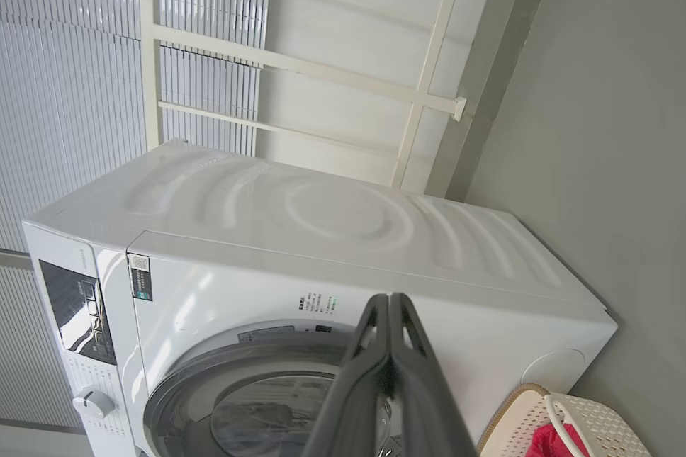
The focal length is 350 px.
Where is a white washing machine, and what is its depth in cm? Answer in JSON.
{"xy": [217, 257], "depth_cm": 44.6}
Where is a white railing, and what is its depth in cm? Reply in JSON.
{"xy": [156, 32], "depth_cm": 101.3}
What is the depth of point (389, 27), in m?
1.170
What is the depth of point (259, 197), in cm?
61.9
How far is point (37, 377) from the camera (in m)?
1.727
